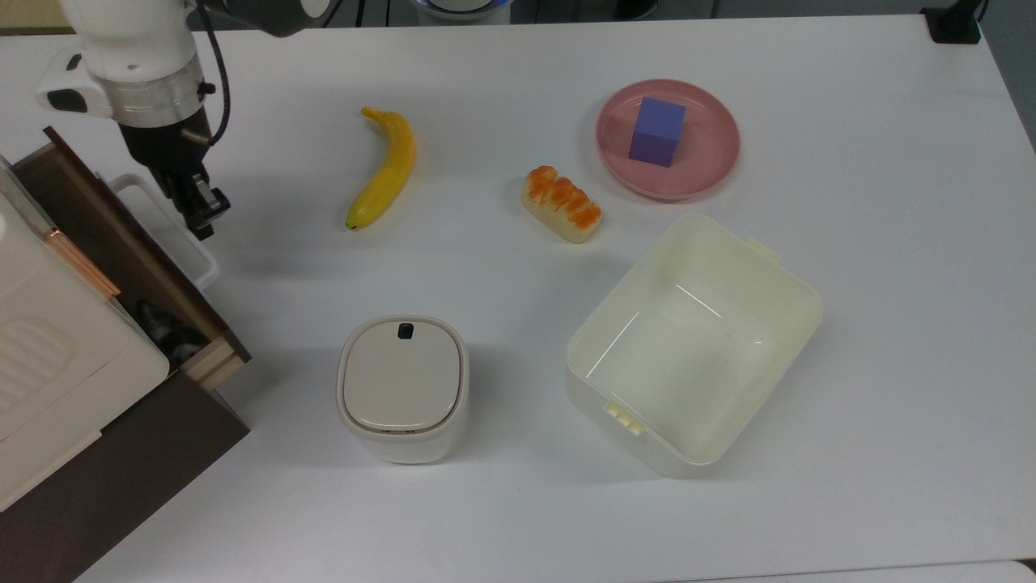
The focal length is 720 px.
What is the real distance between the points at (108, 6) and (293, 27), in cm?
13.7
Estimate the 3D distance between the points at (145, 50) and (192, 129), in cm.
9.3
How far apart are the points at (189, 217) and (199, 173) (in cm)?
7.4
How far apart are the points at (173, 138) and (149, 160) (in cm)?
3.6
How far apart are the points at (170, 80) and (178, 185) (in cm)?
13.3
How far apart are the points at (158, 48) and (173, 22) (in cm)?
2.4
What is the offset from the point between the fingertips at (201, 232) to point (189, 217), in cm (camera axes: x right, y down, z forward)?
0.7, -1.2, -4.5
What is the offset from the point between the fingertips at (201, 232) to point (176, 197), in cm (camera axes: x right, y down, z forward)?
0.5, -2.9, -6.9
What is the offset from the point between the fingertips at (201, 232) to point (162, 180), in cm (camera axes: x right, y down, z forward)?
-0.9, -4.6, -6.8
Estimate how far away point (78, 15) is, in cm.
52.9
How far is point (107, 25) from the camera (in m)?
0.532
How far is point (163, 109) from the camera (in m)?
0.602
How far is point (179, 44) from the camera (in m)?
0.582
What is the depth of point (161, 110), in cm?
60.1
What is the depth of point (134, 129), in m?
0.623
